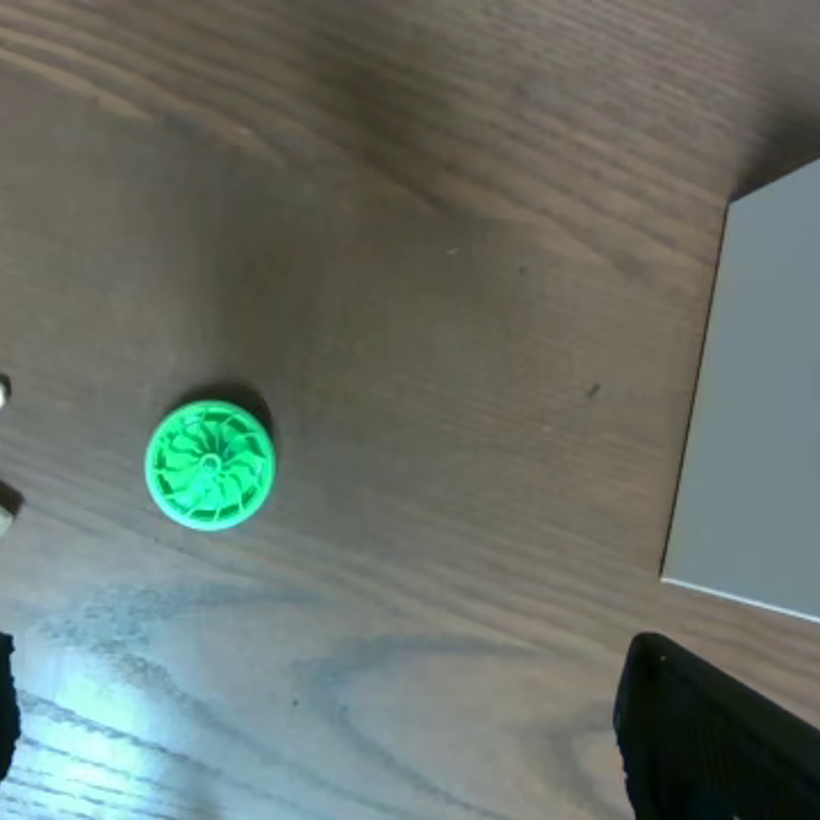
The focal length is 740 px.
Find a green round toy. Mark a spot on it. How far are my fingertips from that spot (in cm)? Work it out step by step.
Where the fingertips would meet: at (297, 673), depth ≈ 9.5 cm
Green round toy: at (212, 452), depth ≈ 29.7 cm
Ahead = object depth − fingertip depth = 29.7 − 9.5 = 20.2 cm
Right of the fingertips ≈ -3.6 cm
Down from the fingertips ≈ -1.7 cm
Distance = √(ahead² + right² + down²) = √(20.2² + (-3.6)² + (-1.7)²) = 20.6 cm
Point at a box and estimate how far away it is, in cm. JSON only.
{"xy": [780, 545], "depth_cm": 27.4}
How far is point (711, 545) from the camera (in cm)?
31.5
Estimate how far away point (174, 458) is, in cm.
29.5
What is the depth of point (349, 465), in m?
0.329
